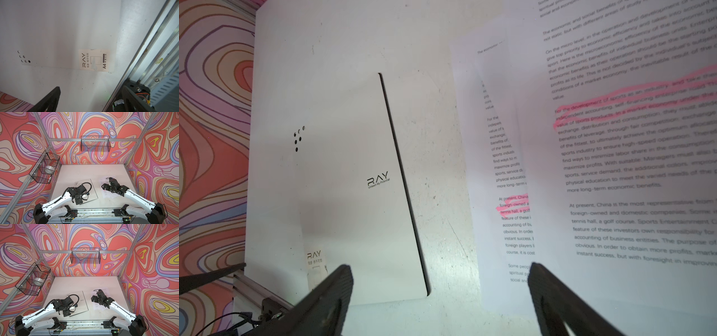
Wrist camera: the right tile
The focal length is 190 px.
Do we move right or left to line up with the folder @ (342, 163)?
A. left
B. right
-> A
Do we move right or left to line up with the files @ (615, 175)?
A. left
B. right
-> B
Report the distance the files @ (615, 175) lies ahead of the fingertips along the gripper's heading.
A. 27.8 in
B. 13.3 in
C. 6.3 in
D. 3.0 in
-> D
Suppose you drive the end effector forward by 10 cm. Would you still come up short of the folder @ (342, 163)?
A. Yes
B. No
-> A
